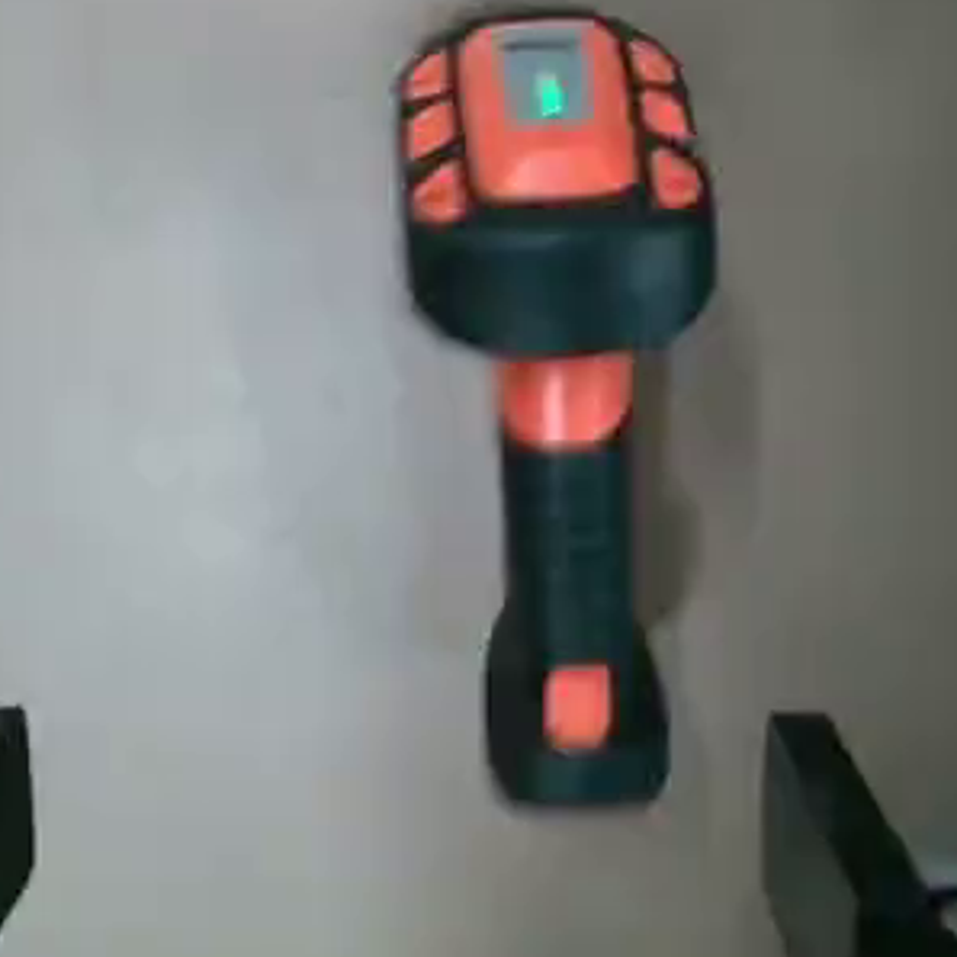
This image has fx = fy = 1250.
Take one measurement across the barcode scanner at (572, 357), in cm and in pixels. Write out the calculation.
Physical span ≈ 19.6 cm
Edge pixels: (538, 14), (616, 800)
Span in the image = √((616 - 538)² + (800 - 14)²) = 790 px
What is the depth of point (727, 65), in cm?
33.4
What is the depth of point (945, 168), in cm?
34.1
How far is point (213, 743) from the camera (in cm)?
38.9
